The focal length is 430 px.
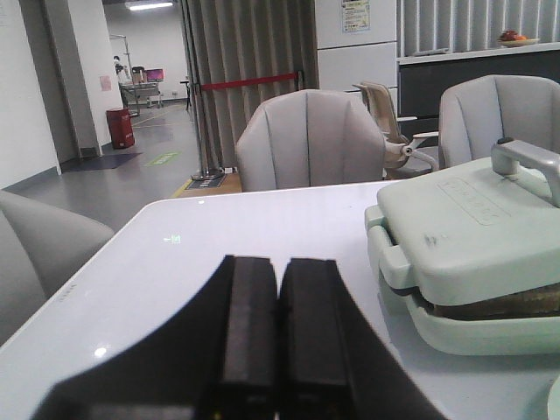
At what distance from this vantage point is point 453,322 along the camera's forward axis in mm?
344

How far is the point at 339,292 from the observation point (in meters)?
0.098

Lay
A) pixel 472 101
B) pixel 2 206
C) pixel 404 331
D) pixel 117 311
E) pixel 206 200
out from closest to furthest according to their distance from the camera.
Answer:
pixel 404 331 → pixel 117 311 → pixel 2 206 → pixel 206 200 → pixel 472 101

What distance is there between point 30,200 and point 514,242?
28.79 inches

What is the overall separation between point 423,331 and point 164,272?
1.244 ft

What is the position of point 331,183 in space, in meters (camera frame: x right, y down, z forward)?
(0.172, -0.025, 1.463)

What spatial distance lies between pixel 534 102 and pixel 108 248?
125.6 centimetres

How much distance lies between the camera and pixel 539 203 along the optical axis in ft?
1.255

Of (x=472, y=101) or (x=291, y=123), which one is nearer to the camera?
(x=472, y=101)

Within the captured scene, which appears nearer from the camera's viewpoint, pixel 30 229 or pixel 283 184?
pixel 30 229

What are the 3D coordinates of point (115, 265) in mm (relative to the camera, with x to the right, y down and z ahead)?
(-247, 113, 648)

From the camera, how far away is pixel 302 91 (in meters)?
1.488

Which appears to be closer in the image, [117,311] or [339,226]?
[117,311]

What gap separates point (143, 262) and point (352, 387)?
2.059ft

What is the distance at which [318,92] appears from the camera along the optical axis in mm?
1476

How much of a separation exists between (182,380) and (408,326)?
0.410 metres

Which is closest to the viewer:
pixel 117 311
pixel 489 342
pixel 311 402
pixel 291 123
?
pixel 311 402

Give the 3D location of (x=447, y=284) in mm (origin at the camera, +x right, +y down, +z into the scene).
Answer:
(130, 74, 337)

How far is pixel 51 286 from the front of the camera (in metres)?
0.716

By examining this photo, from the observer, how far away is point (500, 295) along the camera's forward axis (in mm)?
334

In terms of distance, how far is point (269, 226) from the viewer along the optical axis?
0.745 metres

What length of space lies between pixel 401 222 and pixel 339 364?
383 millimetres

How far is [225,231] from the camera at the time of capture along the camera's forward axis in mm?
738
